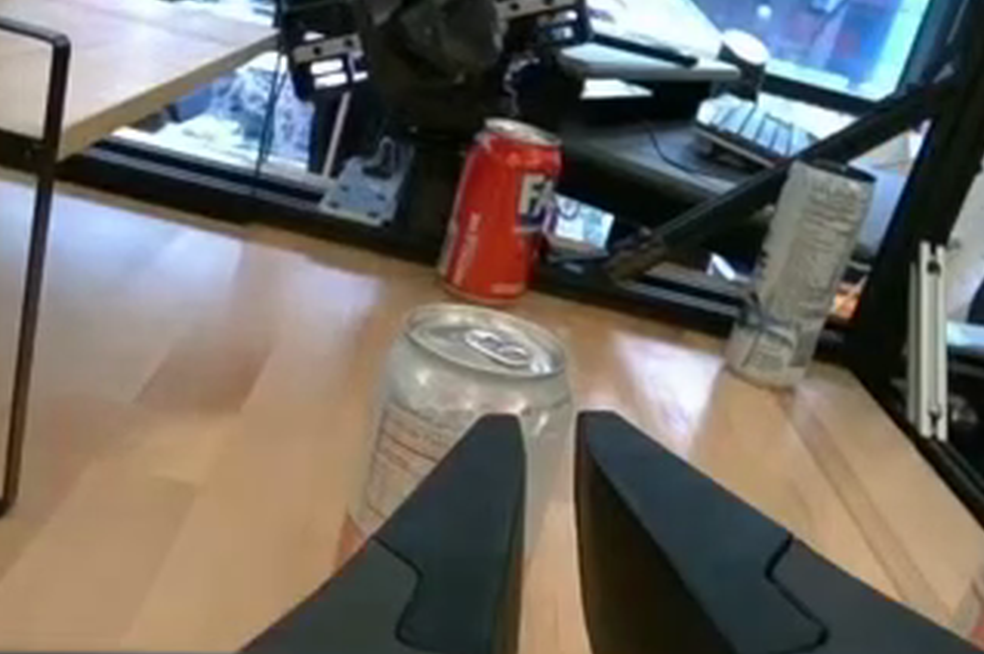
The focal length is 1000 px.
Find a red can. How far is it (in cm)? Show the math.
Pixel: (507, 202)
Endpoints: (457, 198), (545, 227)
Size in pixels = sqrt((545 - 457)^2 + (227 - 198)^2) = 93 px
Physical size ≈ 6.3 cm
Distance = focal length * physical size / size in pixels = 1000 * 6.3 / 93 = 67.7 cm
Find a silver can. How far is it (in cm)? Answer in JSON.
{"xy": [479, 362], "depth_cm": 30.5}
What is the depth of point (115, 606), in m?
0.34
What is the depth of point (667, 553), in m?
0.07
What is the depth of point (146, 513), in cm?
39.1
